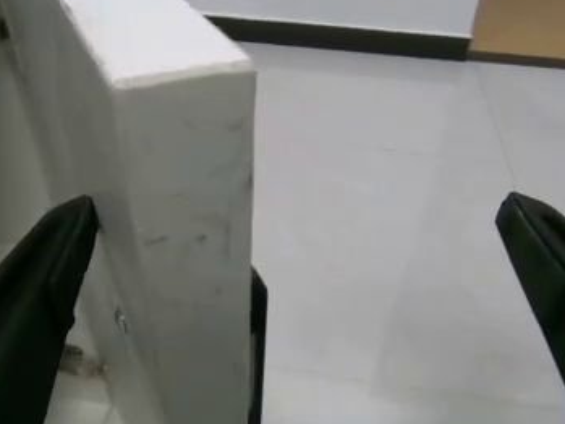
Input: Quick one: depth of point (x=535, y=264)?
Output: roughly 111 millimetres
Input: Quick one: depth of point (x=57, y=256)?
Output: roughly 102 millimetres
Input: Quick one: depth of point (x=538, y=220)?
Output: roughly 114 millimetres
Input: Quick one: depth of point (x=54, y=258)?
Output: roughly 101 millimetres
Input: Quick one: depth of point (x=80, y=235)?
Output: roughly 112 millimetres
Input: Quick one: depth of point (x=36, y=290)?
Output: roughly 94 millimetres
